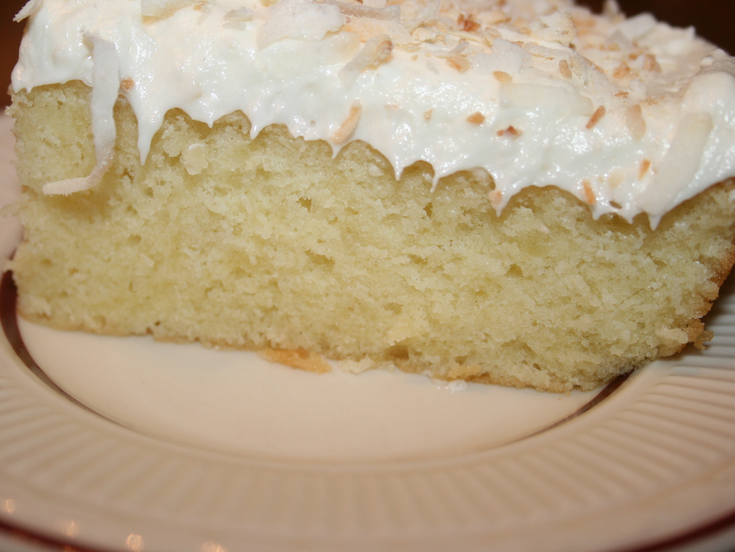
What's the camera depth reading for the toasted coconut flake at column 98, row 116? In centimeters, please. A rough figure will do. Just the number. 14
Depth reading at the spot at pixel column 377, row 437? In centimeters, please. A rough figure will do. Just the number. 13
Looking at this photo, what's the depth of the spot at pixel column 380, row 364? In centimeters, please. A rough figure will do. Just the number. 15
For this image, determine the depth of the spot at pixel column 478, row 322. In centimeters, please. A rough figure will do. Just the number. 14
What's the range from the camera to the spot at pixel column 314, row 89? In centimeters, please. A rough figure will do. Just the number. 13
